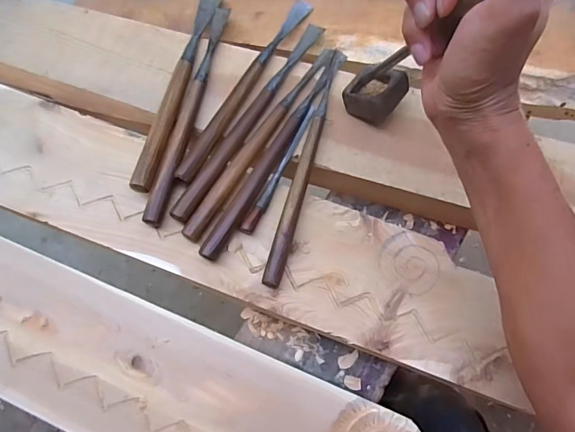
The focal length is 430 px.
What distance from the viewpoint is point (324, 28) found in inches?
18.91

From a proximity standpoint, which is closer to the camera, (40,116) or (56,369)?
(56,369)

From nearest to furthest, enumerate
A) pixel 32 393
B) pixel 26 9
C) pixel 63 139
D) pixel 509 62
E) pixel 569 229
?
pixel 509 62 → pixel 569 229 → pixel 32 393 → pixel 63 139 → pixel 26 9

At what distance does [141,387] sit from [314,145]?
267mm

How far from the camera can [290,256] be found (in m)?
0.397

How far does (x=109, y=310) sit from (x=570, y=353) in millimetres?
351

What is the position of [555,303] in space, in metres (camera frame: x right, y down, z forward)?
(0.171, 0.056, 0.273)

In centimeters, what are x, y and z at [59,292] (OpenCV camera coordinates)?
(-20.3, 6.8, 37.9)

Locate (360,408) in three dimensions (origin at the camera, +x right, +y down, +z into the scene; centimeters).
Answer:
(6.2, 16.2, 36.0)

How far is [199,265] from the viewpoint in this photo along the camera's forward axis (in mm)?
391

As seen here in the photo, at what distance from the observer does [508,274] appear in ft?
0.951

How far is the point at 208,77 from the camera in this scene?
1.463ft

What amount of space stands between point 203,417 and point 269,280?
0.405ft

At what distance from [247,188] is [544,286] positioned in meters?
0.249

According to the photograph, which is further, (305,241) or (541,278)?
(305,241)

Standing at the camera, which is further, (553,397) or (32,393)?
(32,393)

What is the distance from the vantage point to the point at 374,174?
416mm

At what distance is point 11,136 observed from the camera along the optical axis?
1.393 feet

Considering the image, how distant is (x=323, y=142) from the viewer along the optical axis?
0.425 meters

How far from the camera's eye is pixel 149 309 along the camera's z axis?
376 millimetres

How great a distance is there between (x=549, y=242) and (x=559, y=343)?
6.6 centimetres

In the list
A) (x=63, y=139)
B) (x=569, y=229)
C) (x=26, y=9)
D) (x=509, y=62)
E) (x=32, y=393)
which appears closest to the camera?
(x=509, y=62)

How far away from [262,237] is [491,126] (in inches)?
8.47
